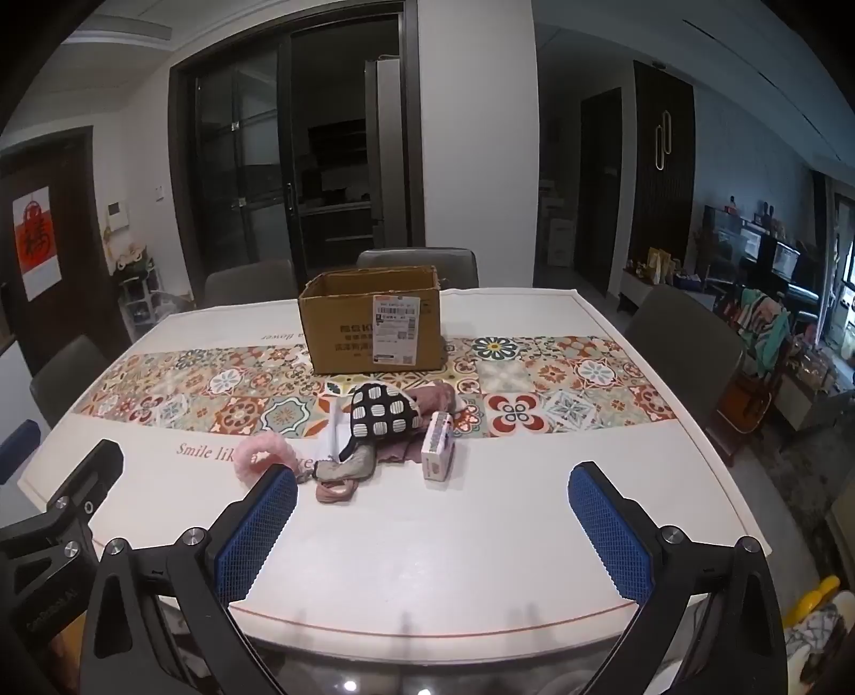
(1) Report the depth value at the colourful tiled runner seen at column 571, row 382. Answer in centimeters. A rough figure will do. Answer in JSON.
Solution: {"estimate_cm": 54}
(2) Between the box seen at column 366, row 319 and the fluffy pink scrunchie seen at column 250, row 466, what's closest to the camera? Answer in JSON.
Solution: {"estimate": "fluffy pink scrunchie"}
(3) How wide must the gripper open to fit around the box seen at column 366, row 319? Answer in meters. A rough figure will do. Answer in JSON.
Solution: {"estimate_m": 0.23}
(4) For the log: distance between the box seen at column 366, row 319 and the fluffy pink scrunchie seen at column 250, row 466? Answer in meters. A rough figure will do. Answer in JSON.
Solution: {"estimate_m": 0.29}
